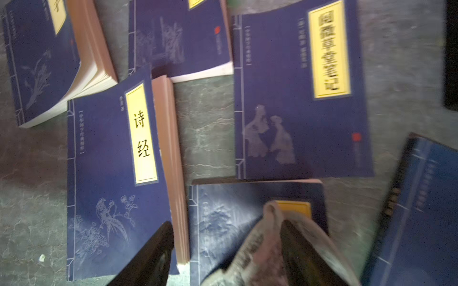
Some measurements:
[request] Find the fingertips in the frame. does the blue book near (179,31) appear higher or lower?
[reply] In the frame, the blue book near (179,31) appears higher than the fingertips.
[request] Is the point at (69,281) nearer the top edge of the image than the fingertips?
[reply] No.
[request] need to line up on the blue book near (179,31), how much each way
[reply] Move 0.060 metres left and 0.113 metres up to align with the blue book near (179,31).
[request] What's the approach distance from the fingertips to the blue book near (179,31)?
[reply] About 0.169 metres along the axis.
